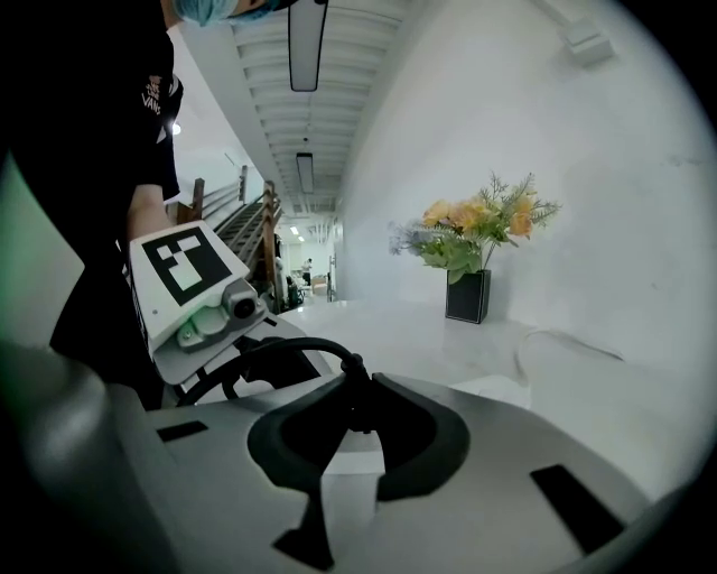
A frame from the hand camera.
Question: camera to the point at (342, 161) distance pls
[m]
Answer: 2.475 m, roughly.

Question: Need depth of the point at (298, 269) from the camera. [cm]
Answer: Approximately 368.7 cm.

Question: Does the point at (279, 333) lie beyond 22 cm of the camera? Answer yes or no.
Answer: no

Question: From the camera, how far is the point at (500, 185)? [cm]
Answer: I'd say 19.1 cm.

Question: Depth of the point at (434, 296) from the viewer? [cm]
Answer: The camera is 64.7 cm from the point at (434, 296).

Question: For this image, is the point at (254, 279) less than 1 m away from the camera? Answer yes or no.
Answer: no

